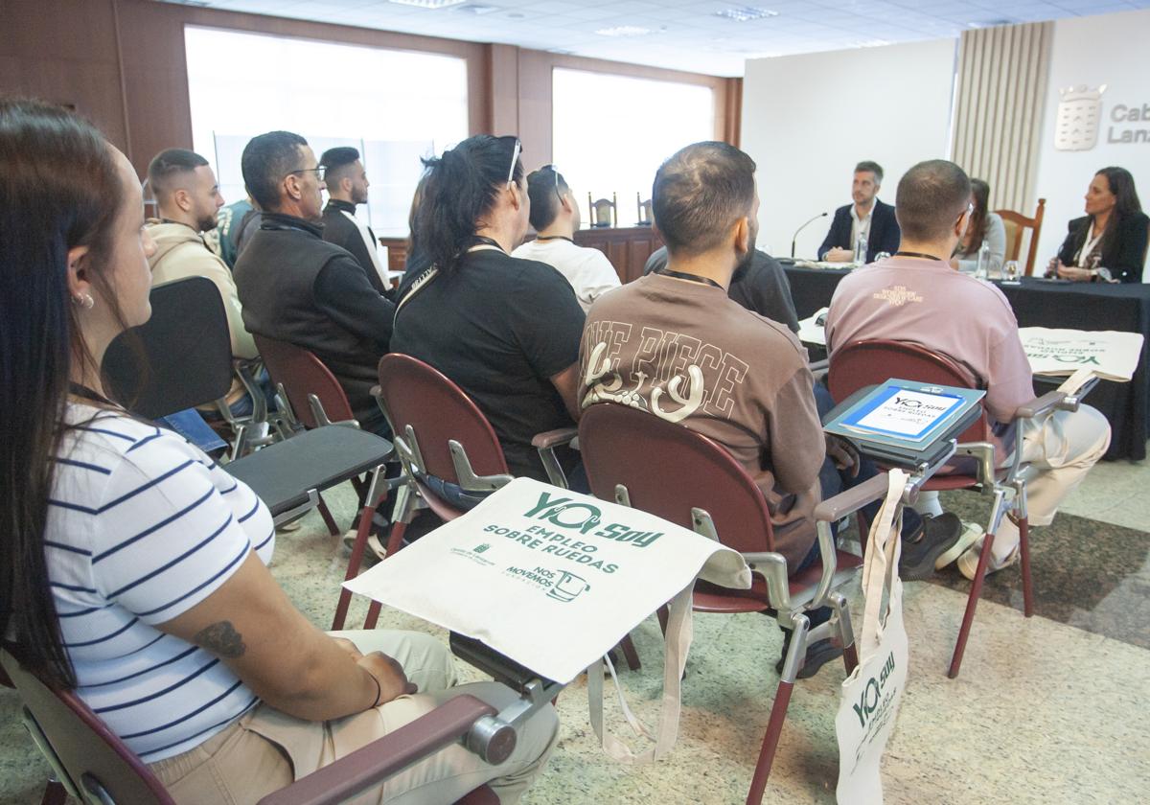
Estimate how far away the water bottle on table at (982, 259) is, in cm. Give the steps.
Edge pixels: (986, 239), (981, 277)
Real size: about 18.5 cm
Size in pixels = sqrt((986 - 981)^2 + (277 - 239)^2) = 38 px
Focal length: about 800 px
Depth = focal length * real size / size in pixels = 800 * 18.5 / 38 = 389.5 cm
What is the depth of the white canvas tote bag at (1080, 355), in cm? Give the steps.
Edge pixels: (1022, 348), (1140, 357)
Real size: about 32.0 cm
Size in pixels = sqrt((1140 - 1022)^2 + (357 - 348)^2) = 118 px
Depth = focal length * real size / size in pixels = 800 * 32.0 / 118 = 216.9 cm
